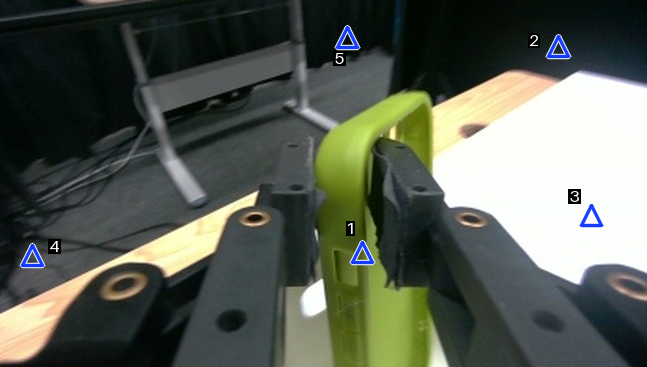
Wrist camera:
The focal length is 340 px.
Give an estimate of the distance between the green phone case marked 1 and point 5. about 2548 mm
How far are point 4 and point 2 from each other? about 1931 mm
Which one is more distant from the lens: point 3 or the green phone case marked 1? point 3
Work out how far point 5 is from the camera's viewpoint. about 2409 mm
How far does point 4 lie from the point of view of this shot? about 1174 mm
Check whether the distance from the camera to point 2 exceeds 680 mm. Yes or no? yes
